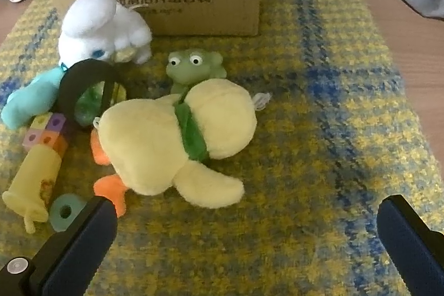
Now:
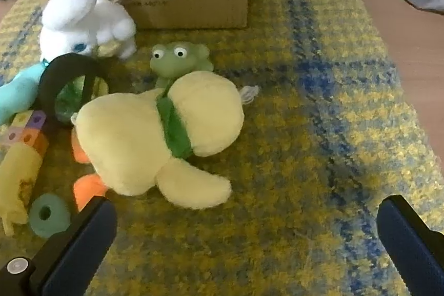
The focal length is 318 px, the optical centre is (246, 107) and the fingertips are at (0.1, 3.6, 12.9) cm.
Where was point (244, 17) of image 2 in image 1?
[256, 25]
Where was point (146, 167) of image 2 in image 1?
[164, 169]
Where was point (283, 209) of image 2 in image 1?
[292, 209]
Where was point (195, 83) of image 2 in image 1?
[212, 92]
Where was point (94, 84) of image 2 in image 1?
[113, 89]
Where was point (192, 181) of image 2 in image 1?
[207, 182]
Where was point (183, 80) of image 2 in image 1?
[200, 87]
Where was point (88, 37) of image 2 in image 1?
[106, 43]
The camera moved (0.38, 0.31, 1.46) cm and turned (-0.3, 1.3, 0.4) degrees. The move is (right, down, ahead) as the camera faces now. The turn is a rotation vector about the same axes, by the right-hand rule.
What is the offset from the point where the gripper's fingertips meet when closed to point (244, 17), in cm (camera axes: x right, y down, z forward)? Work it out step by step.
Match in image 1: (256, 25)
Lens distortion: small
Without the rotation = (256, 25) rotated by (0.3, -1.3, -0.4) degrees = (248, 23)
Disparity in y = 23 - 17 = 6 px, too small to triangulate
Estimated depth ~ 31.7 cm
Right of the camera ~ -0.1 cm
Down from the camera ~ -9.3 cm
Offset = (right, down, depth) - fingertips = (-0.1, -9.3, 31.7) - (0.1, 3.6, 12.9) = (-0.2, -12.9, 18.8) cm
Is that point where the fingertips would close? no
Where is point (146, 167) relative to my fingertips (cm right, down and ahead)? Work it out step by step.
Match in image 1: (164, 169)
Lens distortion: too large to triangulate
Estimated depth ~ 18.5 cm
Right of the camera ~ -6.1 cm
Down from the camera ~ 3.7 cm
Offset = (right, down, depth) - fingertips = (-6.1, 3.7, 18.5) - (0.1, 3.6, 12.9) = (-6.2, 0.1, 5.6) cm
Is that point where the fingertips would close? no
